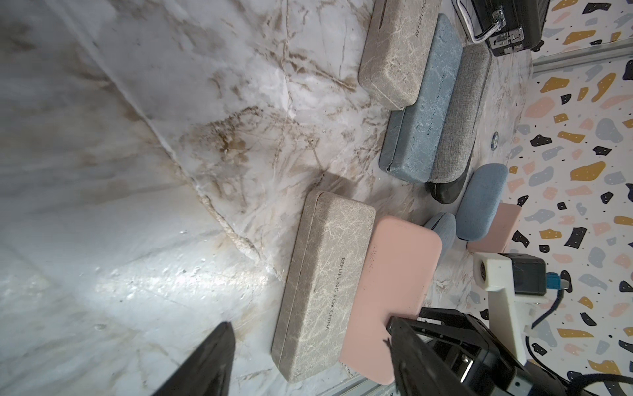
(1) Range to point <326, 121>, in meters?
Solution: 0.202 m.
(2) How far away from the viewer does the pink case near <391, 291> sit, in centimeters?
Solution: 23.2 cm.
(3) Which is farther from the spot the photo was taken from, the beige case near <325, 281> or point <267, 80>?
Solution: The beige case near <325, 281>.
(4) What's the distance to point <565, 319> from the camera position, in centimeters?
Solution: 55.9 cm.
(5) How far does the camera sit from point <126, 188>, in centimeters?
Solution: 12.4 cm.
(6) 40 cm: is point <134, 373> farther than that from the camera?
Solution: No.
